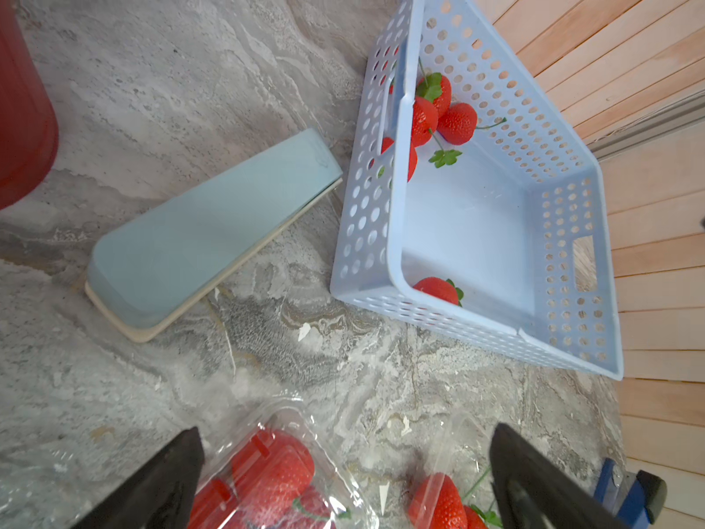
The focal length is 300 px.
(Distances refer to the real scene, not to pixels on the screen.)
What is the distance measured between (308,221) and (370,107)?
10.5 centimetres

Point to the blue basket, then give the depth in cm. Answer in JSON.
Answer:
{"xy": [369, 183], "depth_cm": 20.8}

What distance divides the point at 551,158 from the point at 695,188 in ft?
1.295

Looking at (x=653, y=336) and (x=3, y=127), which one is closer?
(x=3, y=127)

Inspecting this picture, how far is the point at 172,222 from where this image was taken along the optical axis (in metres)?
0.113

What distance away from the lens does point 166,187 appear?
16.9 centimetres

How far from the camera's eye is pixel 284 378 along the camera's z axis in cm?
19.0

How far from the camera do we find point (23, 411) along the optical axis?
0.122 meters

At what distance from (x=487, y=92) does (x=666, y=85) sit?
1.511ft

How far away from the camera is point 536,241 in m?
0.411

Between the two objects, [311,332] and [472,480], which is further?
[472,480]

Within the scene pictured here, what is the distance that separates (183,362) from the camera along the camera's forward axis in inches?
6.26

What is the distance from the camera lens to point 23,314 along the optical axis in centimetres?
12.7

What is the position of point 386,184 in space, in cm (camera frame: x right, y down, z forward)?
(2.0, -4.6, 18.3)

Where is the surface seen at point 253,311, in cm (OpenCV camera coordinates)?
(-6.3, 2.8, 18.5)

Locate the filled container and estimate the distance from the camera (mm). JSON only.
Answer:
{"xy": [286, 412], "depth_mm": 187}

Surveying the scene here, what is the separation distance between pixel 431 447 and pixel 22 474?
0.837 feet

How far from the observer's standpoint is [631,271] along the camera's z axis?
0.603 metres

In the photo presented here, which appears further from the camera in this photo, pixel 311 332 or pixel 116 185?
pixel 311 332
